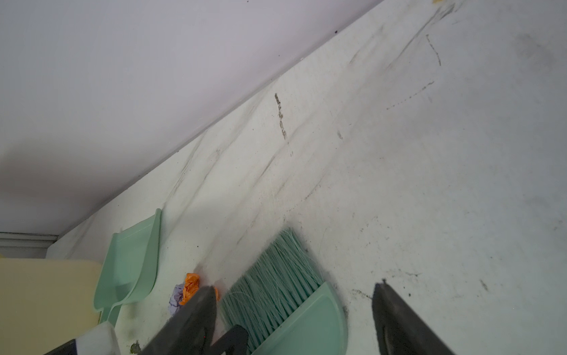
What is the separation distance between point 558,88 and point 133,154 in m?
0.576

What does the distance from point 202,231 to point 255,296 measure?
126mm

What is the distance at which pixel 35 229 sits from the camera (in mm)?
659

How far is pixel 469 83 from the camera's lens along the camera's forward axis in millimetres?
181

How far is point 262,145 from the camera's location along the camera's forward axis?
0.982 feet

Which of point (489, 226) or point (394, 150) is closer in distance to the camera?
point (489, 226)

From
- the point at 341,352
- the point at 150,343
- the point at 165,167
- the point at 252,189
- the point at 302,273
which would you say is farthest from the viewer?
the point at 165,167

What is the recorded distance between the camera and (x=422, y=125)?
0.638ft

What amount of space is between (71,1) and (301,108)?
0.256 metres

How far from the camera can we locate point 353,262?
202mm

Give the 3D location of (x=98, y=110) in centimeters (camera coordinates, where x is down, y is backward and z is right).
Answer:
(-9.6, -35.3, -28.1)

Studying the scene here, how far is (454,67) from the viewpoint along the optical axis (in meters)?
0.190

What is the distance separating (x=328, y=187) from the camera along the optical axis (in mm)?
232

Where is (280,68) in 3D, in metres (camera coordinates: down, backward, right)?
(-0.154, -0.338, -0.004)

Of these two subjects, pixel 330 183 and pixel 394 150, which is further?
pixel 330 183

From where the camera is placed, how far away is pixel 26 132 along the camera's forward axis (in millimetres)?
367

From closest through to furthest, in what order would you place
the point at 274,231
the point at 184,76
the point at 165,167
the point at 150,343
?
the point at 150,343 < the point at 274,231 < the point at 184,76 < the point at 165,167

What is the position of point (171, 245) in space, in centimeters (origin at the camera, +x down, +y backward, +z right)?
(9.6, -36.0, -17.1)

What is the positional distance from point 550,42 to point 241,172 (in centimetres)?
31.0

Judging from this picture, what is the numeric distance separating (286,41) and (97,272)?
50.0 cm

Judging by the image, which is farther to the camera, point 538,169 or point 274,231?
point 274,231

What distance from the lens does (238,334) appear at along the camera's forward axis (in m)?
0.212

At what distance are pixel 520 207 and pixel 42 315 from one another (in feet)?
1.947
